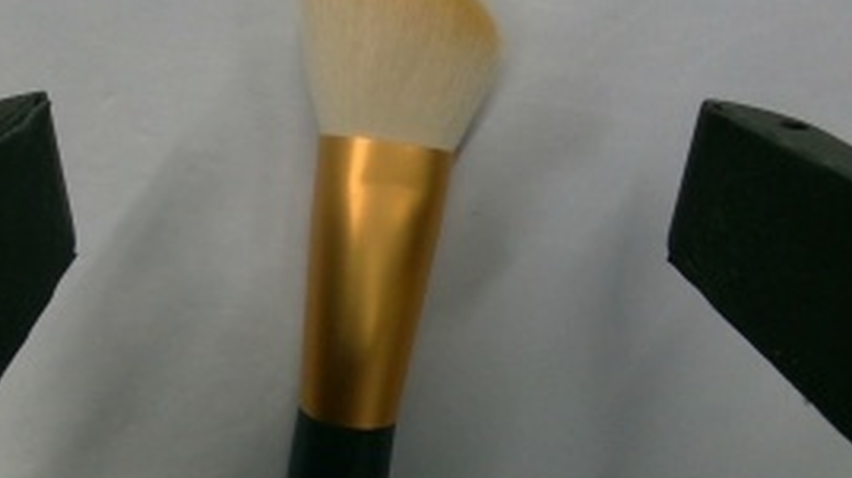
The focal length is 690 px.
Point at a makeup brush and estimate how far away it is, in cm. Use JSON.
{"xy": [400, 26], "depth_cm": 12.3}
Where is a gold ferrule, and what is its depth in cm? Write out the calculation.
Pixel: (381, 185)
Edge pixels: (344, 426), (387, 145)
Span in pixels = √((387 - 344)² + (426 - 145)²) = 284 px
Actual span ≈ 4.8 cm
Distance from the camera = focal length × actual span / span in pixels = 690 × 4.8 / 284 = 11.7 cm
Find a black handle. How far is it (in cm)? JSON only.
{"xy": [340, 454], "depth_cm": 11.6}
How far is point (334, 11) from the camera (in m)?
0.125
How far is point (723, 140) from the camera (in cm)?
8.4
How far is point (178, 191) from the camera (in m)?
0.128
